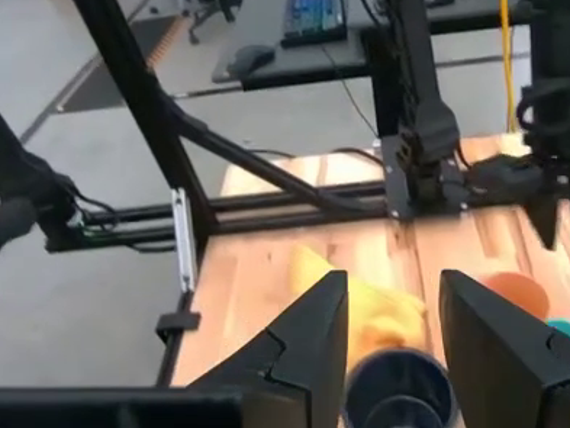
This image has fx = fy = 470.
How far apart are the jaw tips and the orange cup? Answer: Something like 42.7 centimeters.
